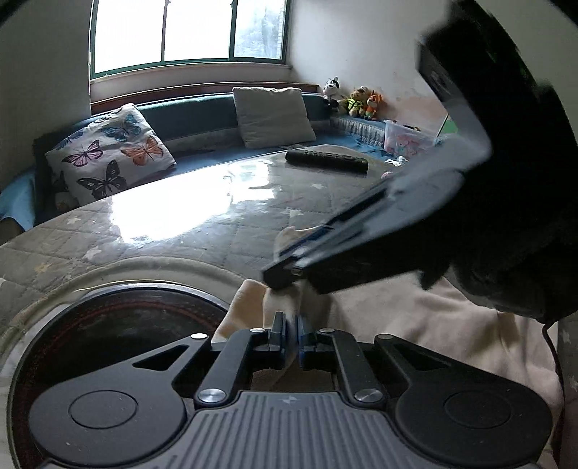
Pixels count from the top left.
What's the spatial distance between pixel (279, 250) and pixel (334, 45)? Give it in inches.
About 99.6 inches, straight-line.
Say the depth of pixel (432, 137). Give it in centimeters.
Depth: 146.1 centimeters.
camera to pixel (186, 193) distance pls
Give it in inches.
The depth is 13.9 inches.
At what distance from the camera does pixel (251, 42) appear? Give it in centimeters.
I'd say 207.4 centimeters.
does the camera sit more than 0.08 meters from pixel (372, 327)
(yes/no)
Yes.
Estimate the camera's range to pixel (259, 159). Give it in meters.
Estimated at 0.491 meters.
